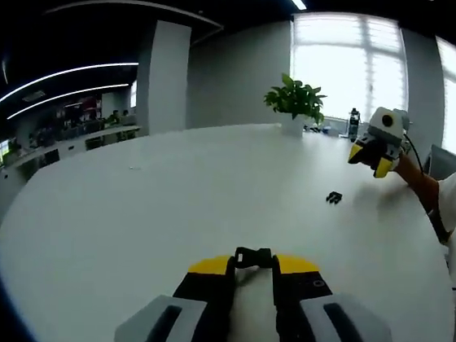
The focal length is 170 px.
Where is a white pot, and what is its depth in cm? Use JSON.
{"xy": [291, 126], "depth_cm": 94.9}
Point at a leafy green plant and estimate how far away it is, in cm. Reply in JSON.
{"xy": [295, 98], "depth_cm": 91.0}
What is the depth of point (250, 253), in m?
0.129
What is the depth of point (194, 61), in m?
3.205
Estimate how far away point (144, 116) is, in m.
2.406
